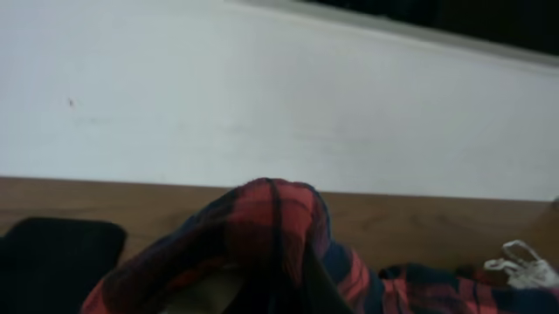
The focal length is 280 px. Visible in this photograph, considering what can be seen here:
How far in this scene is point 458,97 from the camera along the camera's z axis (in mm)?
590

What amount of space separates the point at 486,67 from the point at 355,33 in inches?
11.69

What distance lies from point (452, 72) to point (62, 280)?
72.8 cm

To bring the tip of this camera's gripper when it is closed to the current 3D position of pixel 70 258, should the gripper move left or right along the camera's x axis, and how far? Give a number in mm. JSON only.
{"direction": "left", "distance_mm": 292}

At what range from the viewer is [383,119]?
0.590 metres

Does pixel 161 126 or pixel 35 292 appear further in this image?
pixel 161 126

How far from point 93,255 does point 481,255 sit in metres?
0.746

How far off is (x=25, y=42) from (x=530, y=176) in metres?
1.156

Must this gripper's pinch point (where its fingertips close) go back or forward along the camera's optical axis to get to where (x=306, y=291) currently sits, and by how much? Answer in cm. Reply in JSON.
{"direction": "back", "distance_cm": 3.3}

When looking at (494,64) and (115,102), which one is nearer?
(115,102)

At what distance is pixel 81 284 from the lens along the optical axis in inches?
14.62

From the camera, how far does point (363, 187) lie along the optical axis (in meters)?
0.695

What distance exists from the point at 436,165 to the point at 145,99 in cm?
66.0

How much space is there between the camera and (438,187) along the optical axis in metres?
0.748

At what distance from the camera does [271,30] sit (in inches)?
17.85

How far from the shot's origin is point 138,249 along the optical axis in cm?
45.7

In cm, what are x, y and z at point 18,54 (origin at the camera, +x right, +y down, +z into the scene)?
(-38.6, -15.2, 41.3)

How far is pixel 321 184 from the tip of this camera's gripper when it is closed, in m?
0.578

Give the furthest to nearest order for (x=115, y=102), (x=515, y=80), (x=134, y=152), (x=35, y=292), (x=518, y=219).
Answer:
(x=518, y=219) → (x=515, y=80) → (x=134, y=152) → (x=115, y=102) → (x=35, y=292)

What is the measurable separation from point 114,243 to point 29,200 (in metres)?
0.200

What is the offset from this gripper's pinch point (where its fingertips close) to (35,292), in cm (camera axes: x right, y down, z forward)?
(-30.4, 13.3, 25.3)

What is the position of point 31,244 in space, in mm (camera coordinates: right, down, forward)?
(-345, 120, 386)

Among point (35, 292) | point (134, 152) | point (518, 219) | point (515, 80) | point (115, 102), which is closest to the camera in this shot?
point (35, 292)

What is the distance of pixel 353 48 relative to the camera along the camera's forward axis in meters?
0.493

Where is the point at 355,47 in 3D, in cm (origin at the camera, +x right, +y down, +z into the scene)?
(12.9, -19.2, 49.3)

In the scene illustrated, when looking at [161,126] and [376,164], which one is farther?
[376,164]

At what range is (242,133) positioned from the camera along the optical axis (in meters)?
0.551
